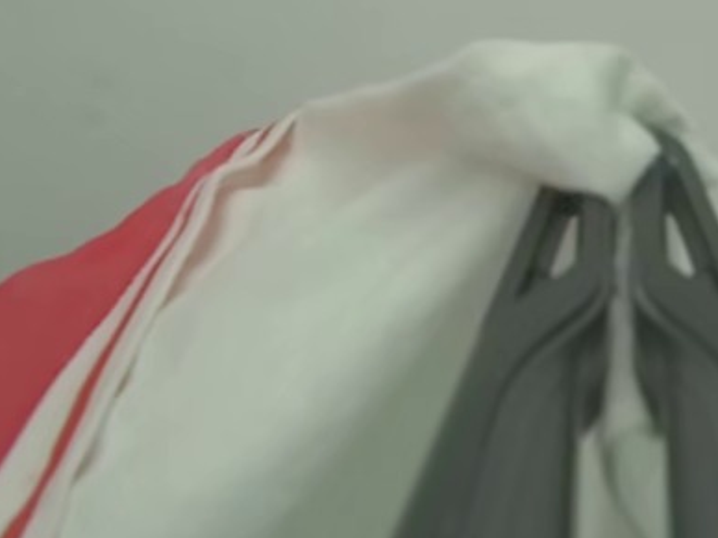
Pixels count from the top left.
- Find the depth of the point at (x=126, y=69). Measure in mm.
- Close to 650 mm.
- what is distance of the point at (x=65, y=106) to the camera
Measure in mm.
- 680 mm from the camera.
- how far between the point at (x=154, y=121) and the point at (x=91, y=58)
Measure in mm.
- Estimated: 62 mm.
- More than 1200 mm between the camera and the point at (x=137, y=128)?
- no
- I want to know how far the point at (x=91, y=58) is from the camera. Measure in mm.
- I'd estimate 660 mm.
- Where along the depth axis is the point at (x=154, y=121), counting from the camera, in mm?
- 651 mm from the camera.
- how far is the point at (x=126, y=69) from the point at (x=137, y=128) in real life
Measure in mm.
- Best guess: 40 mm.
